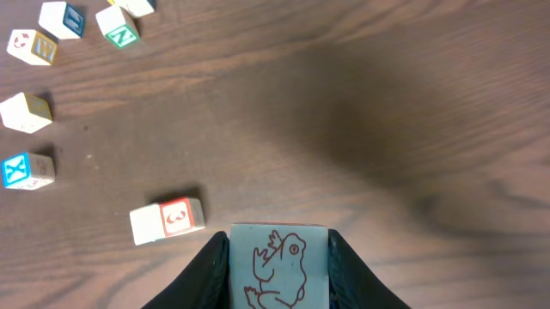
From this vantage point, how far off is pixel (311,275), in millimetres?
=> 81 mm
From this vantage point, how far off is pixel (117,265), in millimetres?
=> 286 mm
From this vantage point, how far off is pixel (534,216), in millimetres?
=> 248 mm
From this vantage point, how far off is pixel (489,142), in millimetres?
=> 265 mm
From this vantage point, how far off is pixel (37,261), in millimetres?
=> 297 mm
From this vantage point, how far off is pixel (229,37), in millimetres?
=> 324 mm
